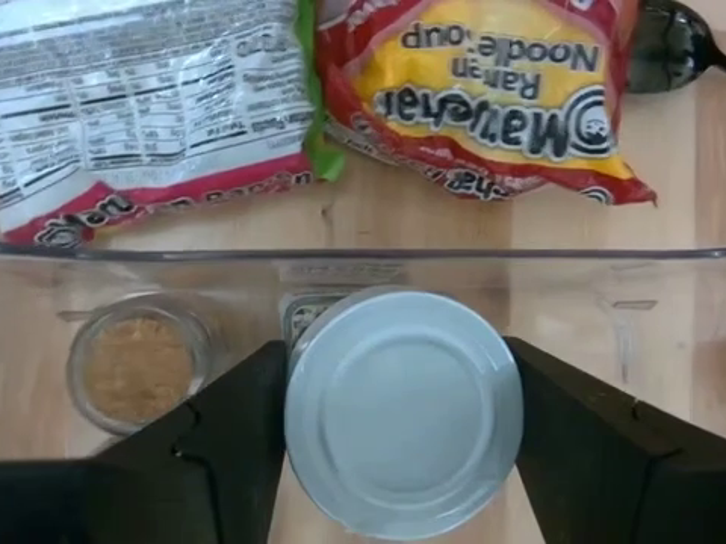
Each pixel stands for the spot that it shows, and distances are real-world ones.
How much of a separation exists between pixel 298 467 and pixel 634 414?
0.182 feet

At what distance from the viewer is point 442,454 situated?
9.0 centimetres

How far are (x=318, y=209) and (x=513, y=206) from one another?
82mm

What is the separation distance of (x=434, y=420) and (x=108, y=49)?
0.472ft

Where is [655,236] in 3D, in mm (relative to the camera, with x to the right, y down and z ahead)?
(129, -16, 217)

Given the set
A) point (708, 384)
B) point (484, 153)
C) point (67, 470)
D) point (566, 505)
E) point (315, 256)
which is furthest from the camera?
point (708, 384)

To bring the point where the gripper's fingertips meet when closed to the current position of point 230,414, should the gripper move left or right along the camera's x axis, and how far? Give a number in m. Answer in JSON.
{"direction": "left", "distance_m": 0.027}

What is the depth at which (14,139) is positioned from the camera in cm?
14.3

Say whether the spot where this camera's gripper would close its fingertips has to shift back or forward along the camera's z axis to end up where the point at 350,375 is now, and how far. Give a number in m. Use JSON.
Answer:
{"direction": "back", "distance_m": 0.021}

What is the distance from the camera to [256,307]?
0.629 ft

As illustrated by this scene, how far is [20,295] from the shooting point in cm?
18.0

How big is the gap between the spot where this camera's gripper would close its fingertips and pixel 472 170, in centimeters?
8.9

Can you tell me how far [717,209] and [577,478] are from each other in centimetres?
20.4

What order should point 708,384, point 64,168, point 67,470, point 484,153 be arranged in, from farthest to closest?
point 708,384 > point 484,153 > point 64,168 > point 67,470

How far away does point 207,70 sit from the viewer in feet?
0.501

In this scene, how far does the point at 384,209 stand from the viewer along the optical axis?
0.200 m

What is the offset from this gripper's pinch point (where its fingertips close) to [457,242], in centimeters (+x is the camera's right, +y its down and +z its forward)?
(3.1, -3.2, 9.5)

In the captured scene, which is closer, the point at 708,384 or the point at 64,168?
the point at 64,168

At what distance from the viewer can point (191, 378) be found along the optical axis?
135 mm

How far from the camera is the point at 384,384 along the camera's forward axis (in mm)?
89

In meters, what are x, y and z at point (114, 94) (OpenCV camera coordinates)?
(-0.077, -0.055, 0.149)

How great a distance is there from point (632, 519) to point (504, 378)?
0.108ft

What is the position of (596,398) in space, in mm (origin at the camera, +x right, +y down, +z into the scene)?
(36, 20, 76)

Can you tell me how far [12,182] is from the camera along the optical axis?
0.144m

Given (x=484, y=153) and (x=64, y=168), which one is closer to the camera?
(x=64, y=168)

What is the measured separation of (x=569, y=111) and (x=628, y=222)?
3.20 inches

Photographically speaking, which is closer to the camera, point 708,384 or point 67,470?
point 67,470
